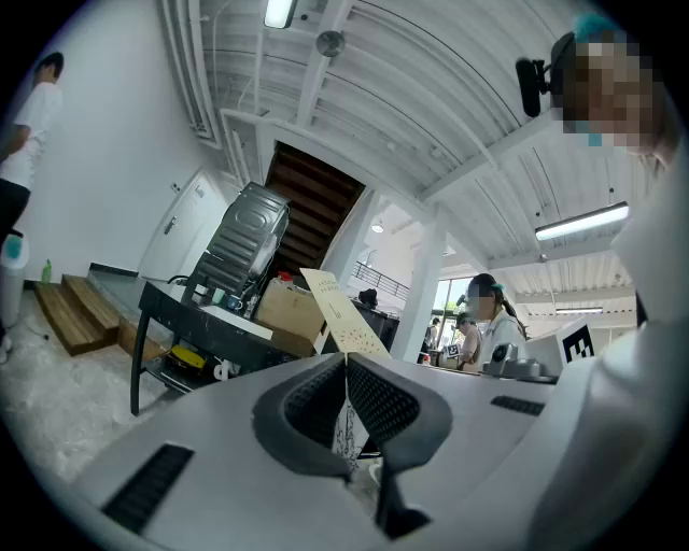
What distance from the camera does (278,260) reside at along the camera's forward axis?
305.8 centimetres

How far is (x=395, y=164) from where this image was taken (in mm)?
1670

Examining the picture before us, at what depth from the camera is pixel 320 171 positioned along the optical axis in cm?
190.1

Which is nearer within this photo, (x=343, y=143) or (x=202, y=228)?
(x=343, y=143)

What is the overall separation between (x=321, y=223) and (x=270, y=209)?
112.2 cm

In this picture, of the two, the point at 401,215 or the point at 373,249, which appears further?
the point at 373,249

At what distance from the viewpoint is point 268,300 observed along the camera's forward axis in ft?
3.793

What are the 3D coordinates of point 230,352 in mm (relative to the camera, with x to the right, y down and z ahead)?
(-525, 358, 625)

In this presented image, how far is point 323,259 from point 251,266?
1.741 meters

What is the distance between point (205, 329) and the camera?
59.4cm

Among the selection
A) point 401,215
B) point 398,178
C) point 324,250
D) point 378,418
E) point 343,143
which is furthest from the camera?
point 324,250

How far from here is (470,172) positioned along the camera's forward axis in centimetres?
119.2

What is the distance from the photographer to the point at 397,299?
3.281 m

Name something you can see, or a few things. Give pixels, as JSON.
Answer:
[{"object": "printed tube", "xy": [341, 316]}]

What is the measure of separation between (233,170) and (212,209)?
95.3 cm

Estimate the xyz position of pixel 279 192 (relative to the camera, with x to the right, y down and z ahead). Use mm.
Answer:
(-950, -1224, 2142)

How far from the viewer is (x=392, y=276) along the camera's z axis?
10.270 ft

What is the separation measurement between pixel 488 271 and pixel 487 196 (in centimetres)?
153.0
